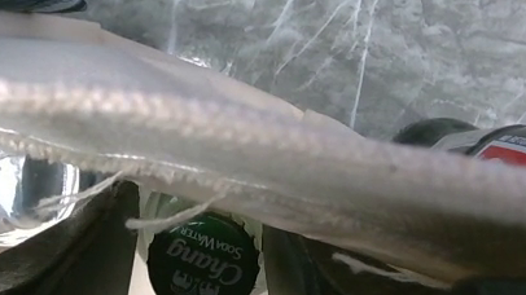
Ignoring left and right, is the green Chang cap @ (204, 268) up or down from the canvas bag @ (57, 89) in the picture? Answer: down
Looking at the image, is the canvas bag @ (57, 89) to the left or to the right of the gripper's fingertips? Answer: left
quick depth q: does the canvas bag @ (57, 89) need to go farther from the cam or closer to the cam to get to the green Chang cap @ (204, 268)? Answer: farther
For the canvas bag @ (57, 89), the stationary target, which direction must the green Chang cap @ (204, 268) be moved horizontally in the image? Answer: left
